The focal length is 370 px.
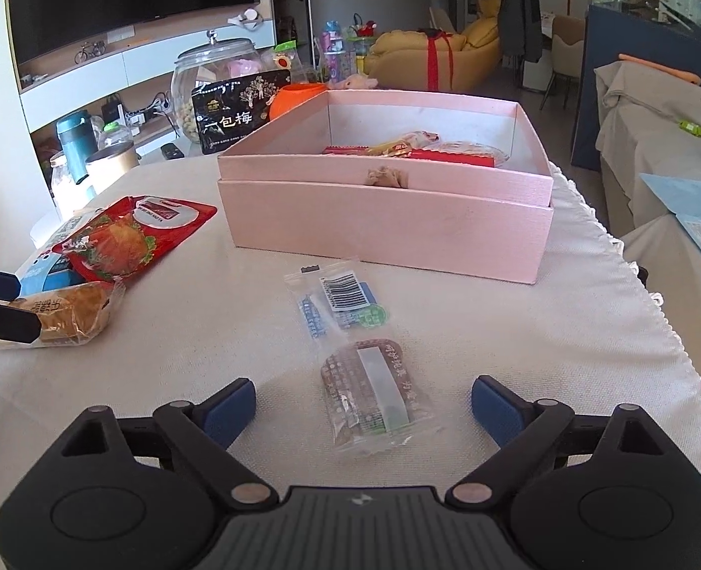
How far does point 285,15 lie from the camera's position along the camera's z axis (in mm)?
2194

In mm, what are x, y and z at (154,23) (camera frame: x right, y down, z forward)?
(-1085, -1439, 1477)

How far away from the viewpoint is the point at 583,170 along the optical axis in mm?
1598

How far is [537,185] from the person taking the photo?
0.165 metres

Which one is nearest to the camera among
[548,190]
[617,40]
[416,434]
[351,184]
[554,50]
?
[416,434]

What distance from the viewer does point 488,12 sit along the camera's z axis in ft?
4.859

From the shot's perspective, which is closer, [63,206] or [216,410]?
[216,410]

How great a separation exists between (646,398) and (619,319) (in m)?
0.053

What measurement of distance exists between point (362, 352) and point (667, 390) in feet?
0.509

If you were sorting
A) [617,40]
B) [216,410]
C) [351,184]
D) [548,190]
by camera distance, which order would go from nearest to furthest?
[216,410]
[548,190]
[351,184]
[617,40]

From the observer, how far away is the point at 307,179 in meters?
0.201

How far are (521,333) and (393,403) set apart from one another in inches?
2.94

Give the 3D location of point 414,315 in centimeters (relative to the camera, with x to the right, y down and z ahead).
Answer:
(3.2, 1.6, 18.7)

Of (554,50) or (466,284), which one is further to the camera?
(554,50)

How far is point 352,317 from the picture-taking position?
0.620ft

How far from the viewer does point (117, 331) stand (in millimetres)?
192

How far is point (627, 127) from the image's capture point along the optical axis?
0.921 metres

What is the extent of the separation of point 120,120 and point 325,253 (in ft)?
7.085

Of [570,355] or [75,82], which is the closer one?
[570,355]

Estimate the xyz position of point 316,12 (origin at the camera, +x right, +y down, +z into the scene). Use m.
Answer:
(-0.309, -2.352, 2.606)

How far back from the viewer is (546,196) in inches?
6.56

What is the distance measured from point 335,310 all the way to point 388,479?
0.094 metres

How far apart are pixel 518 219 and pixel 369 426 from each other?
125 mm
